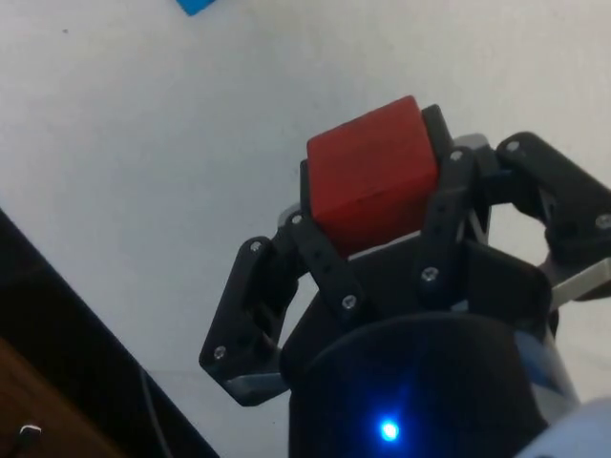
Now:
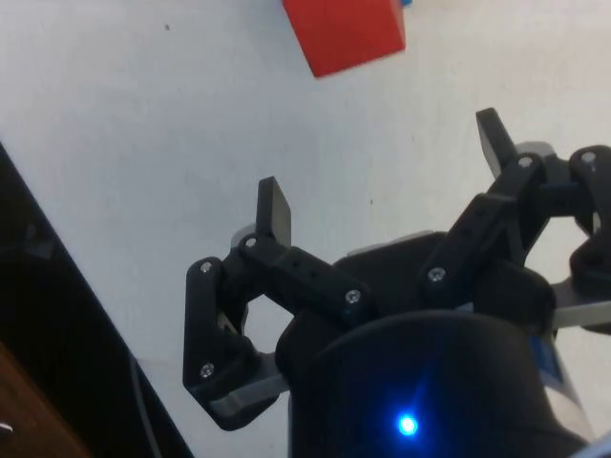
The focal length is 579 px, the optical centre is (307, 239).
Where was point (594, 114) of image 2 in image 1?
[480, 58]
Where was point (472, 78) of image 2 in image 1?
[354, 39]
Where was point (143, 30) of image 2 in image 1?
[48, 37]
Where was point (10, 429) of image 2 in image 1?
[40, 430]
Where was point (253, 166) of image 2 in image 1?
[180, 151]
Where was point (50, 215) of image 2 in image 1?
[15, 220]
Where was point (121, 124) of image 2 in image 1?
[53, 127]
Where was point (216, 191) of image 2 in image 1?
[153, 179]
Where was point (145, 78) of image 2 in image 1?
[62, 81]
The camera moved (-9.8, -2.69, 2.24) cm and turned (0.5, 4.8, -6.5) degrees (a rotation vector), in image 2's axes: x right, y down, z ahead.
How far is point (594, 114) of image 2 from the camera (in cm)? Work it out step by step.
Same point in image 1: (480, 58)
Lens distortion: small
With the camera's turn undone = (480, 58) rotated by (-0.5, -4.8, 6.5) degrees = (446, 85)
Parallax in x = 446 - 594 = -148 px
Pixels from centre = 446 - 307 = 139 px
Depth = (focal length × move right - pixels from centre × move ahead) / parallax = (579 × (-9.8) - 139 × 2.24) / (-148) = (-5674.2 - 311.36) / (-148) = -5985.56 / (-148) = 40.4 cm
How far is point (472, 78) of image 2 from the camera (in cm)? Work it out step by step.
Same point in image 1: (354, 39)
Lens distortion: small
With the camera's turn undone = (354, 39) rotated by (-0.5, -4.8, 6.5) degrees = (327, 49)
Parallax in x = 327 - 472 = -145 px
Pixels from centre = 327 - 307 = 20 px
Depth = (focal length × move right - pixels from centre × move ahead) / parallax = (579 × (-9.8) - 20 × 2.24) / (-145) = (-5674.2 - 44.8) / (-145) = -5719 / (-145) = 39.4 cm
